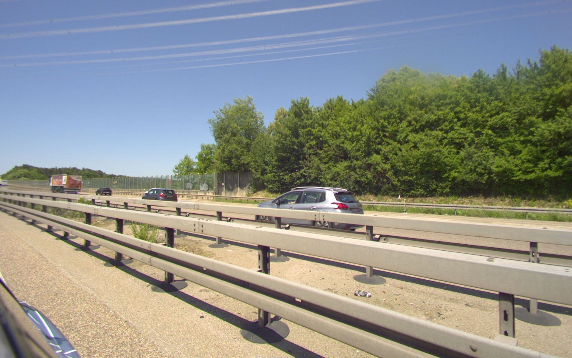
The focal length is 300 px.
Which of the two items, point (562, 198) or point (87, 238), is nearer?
point (87, 238)

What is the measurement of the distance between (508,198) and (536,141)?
15.3ft

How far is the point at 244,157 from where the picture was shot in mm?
39365

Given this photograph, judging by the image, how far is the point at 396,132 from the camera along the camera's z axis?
29448 millimetres

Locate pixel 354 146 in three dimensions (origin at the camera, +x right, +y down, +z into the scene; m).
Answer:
(7.33, -3.11, 29.79)

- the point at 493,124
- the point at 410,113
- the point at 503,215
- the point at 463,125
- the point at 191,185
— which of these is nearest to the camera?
the point at 503,215

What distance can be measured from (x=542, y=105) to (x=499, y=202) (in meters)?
7.90

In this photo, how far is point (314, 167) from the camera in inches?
1260

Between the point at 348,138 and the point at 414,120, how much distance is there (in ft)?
24.3

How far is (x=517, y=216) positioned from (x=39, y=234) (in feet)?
84.0

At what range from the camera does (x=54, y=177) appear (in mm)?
67491

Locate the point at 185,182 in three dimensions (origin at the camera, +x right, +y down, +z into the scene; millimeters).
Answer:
(-14972, 712, 46380)

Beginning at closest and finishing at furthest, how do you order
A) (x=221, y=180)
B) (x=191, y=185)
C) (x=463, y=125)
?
(x=463, y=125) → (x=221, y=180) → (x=191, y=185)

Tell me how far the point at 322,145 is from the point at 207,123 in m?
17.5

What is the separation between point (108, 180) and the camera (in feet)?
226

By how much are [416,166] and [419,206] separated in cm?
2356

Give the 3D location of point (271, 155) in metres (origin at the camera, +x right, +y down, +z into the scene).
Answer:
(-1.38, -2.91, 39.25)

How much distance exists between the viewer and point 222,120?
41278mm

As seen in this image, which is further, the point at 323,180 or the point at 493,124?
the point at 323,180

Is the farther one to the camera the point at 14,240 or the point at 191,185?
the point at 191,185

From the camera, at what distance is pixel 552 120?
72.1 ft

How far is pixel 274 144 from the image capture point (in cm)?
3839

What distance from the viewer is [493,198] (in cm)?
2374
